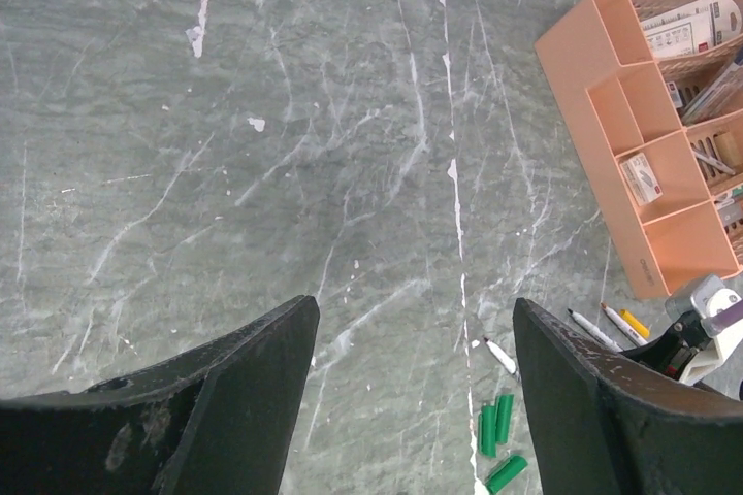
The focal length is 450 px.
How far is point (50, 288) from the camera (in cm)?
27.0
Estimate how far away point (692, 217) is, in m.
0.49
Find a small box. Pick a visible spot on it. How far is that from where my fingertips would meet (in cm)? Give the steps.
Where the fingertips would meet: at (414, 302), depth ≈ 14.9 cm
Small box: at (638, 172), depth ≈ 49.5 cm
Ahead = object depth - fingertip depth = 49.5 - 14.9 = 34.6 cm
Right of the fingertips ≈ 23.6 cm
Down from the fingertips ≈ -10.4 cm
Straight-line distance = √(ahead² + right² + down²) = √(34.6² + 23.6² + (-10.4)²) = 43.2 cm
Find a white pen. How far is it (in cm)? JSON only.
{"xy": [614, 319], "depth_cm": 48.4}
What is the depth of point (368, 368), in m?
0.35
